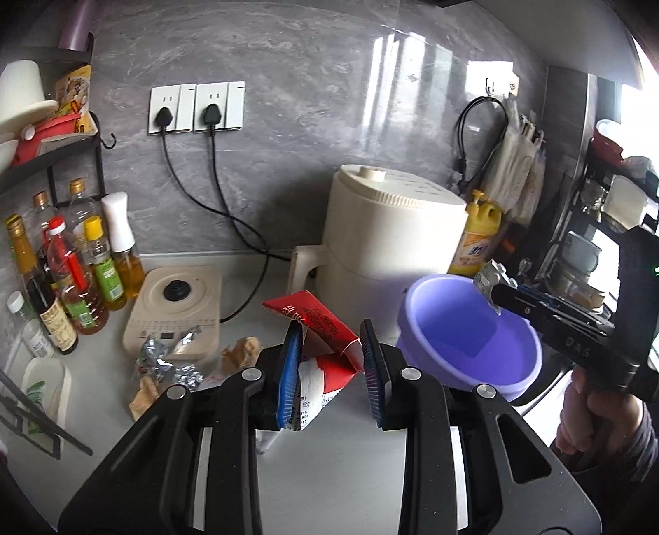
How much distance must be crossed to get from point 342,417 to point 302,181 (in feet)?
1.353

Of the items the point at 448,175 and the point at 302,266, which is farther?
the point at 448,175

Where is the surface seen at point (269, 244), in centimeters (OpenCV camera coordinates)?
(-12.5, -4.2, 52.7)

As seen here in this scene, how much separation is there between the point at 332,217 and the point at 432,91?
371 millimetres

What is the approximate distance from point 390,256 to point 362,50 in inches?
15.34

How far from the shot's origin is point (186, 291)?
0.411m

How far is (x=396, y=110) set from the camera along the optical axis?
16.99 inches

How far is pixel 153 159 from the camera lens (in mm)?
353

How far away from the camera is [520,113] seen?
0.456 m

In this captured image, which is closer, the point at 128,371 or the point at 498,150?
the point at 128,371

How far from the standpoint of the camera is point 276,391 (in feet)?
0.240

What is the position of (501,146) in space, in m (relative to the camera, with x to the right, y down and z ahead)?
(0.444, -0.303, 0.490)

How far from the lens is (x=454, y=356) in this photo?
1.193 ft

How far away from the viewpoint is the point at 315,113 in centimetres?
40.2

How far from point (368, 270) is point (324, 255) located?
0.090m

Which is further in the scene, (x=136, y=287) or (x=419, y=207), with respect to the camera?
(x=136, y=287)

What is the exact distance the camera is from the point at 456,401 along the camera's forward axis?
0.067m
